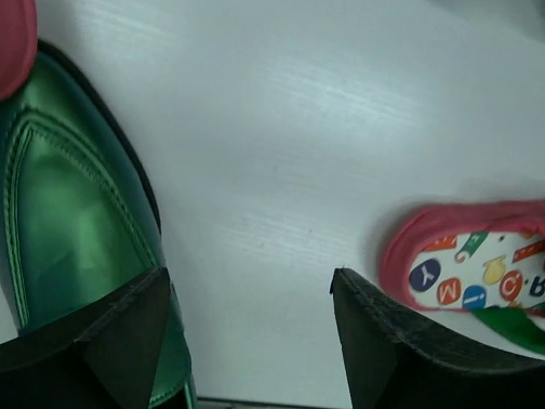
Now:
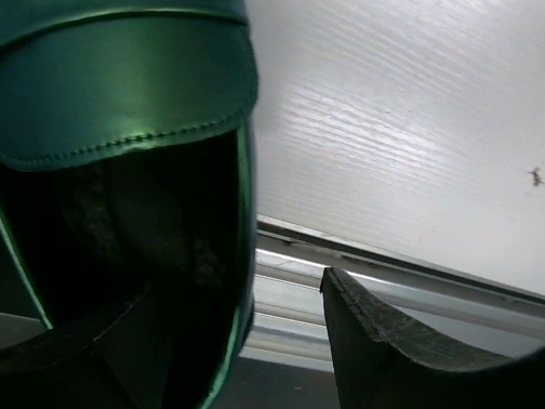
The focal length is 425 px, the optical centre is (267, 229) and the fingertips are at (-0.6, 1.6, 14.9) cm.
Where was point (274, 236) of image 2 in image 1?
[217, 404]
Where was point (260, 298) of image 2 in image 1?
out of view
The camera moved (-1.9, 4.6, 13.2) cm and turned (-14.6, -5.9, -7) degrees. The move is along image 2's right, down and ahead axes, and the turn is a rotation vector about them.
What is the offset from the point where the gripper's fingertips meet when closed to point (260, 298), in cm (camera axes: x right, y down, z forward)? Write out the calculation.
Match in image 1: out of view, so can't triangulate
Depth: about 24.8 cm
Right of the camera = (x - centre x) * depth / focal length = (260 - 267) * 24.8 / 425 = -0.4 cm
Down from the camera = (y - centre y) * depth / focal length = (298 - 229) * 24.8 / 425 = 4.0 cm
Offset = (right, down, depth) - fingertips = (-0.4, 4.0, 24.8) - (-0.6, 1.6, 14.9) = (0.2, 2.4, 9.9) cm
Between the fingers? no
